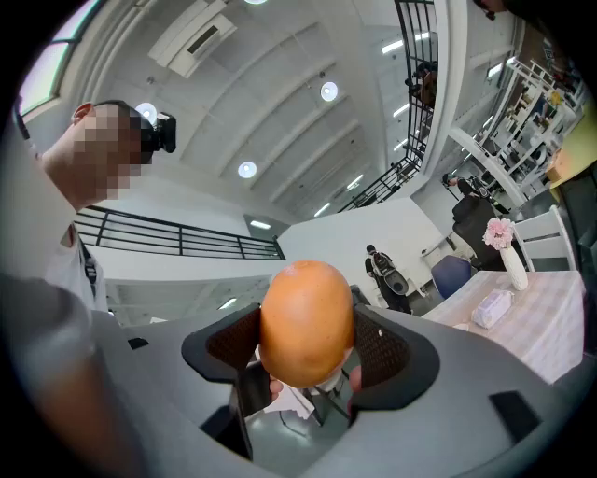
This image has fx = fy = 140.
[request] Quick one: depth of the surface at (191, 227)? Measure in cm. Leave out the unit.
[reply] 263.7
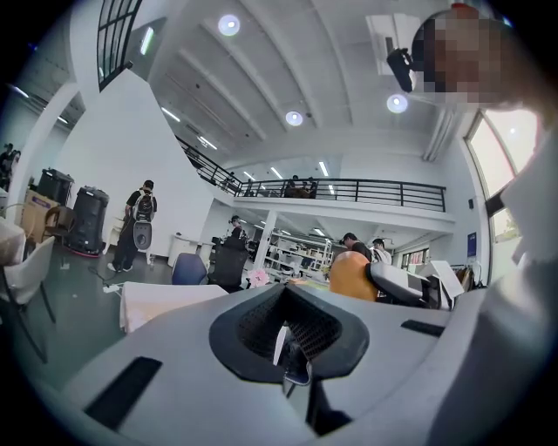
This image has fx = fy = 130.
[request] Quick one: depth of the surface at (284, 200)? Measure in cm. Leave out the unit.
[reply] 426.0
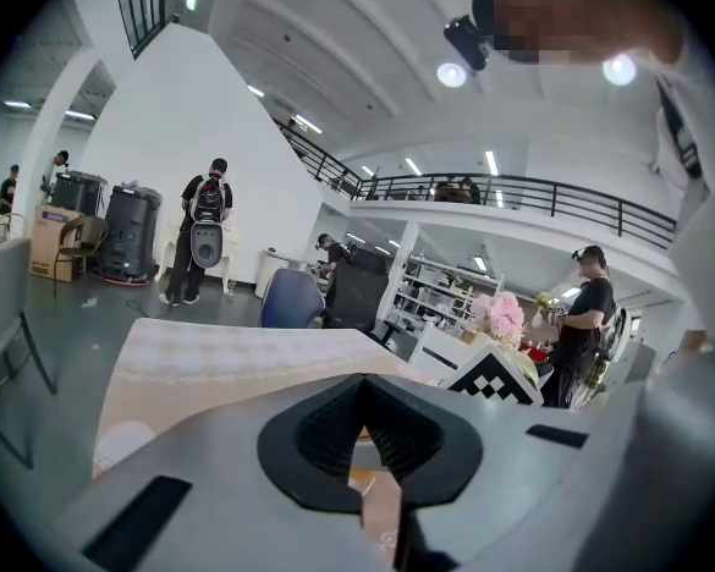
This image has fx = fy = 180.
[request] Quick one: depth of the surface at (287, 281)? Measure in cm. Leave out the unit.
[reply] 106.9
